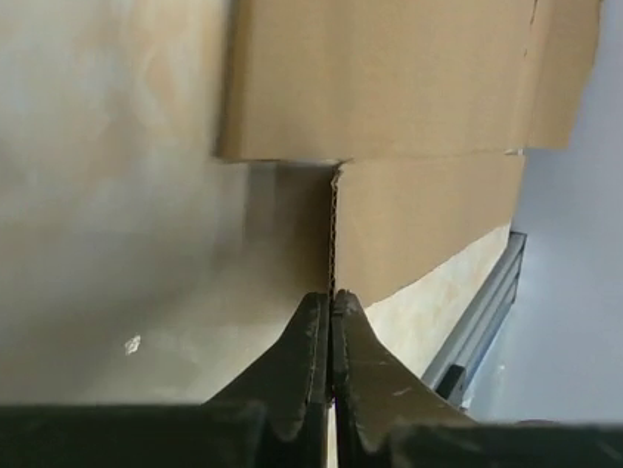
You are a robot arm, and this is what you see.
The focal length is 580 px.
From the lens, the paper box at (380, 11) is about 18.1 centimeters away.
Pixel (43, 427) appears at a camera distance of 3.4 centimeters.
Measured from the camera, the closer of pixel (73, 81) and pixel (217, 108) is pixel (73, 81).
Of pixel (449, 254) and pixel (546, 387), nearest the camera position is pixel (449, 254).
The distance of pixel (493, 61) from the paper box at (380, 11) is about 14.4 centimeters.
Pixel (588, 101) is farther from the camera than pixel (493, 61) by 18.9 centimeters.
